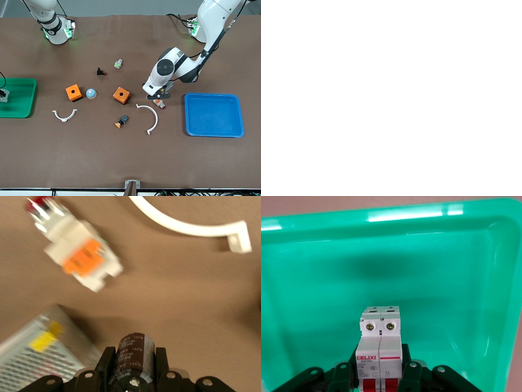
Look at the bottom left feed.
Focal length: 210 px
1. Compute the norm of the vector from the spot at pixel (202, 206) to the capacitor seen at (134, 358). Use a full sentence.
The direct distance between the spot at pixel (202, 206) and the capacitor seen at (134, 358) works out to 5.2 in.
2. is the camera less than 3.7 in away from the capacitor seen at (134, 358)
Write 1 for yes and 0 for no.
0
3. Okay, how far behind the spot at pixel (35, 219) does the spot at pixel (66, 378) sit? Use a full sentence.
The offset in depth of the spot at pixel (66, 378) relative to the spot at pixel (35, 219) is 1.1 in.
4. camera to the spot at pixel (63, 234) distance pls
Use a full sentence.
The distance from the camera to the spot at pixel (63, 234) is 6.1 in.
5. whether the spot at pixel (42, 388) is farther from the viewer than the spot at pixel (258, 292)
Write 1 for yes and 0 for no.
0
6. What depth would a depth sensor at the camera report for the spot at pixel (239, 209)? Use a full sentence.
The spot at pixel (239, 209) sits 6.6 in from the camera.
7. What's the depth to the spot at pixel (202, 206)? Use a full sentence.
The image puts the spot at pixel (202, 206) at a depth of 6.6 in.
